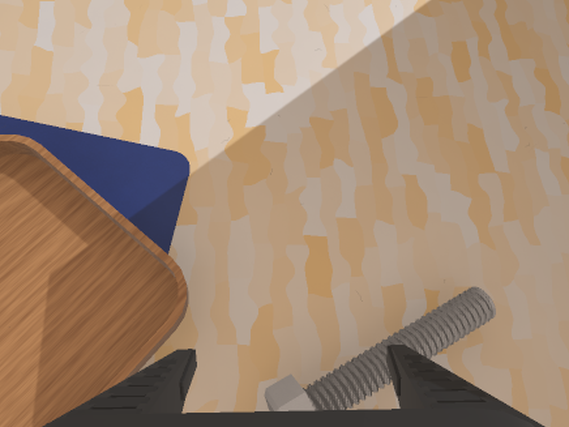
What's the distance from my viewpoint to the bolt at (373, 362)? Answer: About 23.1 cm
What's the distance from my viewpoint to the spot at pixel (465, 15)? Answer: About 34.5 cm
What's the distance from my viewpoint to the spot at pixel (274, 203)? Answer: About 27.5 cm
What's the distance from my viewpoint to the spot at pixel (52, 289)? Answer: About 24.0 cm
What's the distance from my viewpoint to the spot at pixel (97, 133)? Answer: About 27.5 cm
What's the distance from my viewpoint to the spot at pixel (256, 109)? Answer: About 29.4 cm
